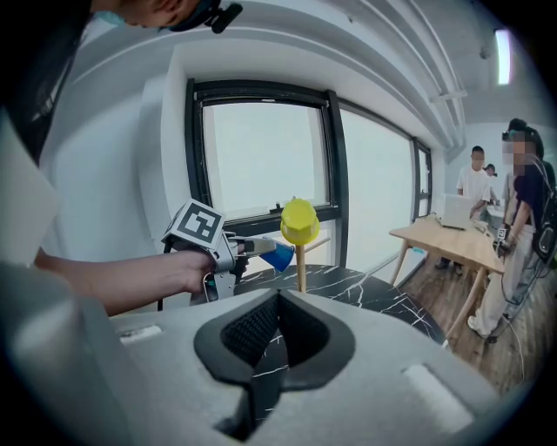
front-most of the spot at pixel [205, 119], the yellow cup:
The yellow cup.
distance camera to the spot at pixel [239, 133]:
675 mm.
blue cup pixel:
[278, 256]
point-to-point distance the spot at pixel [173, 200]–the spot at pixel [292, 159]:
719 mm.
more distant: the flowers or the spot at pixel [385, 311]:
Not in the image.
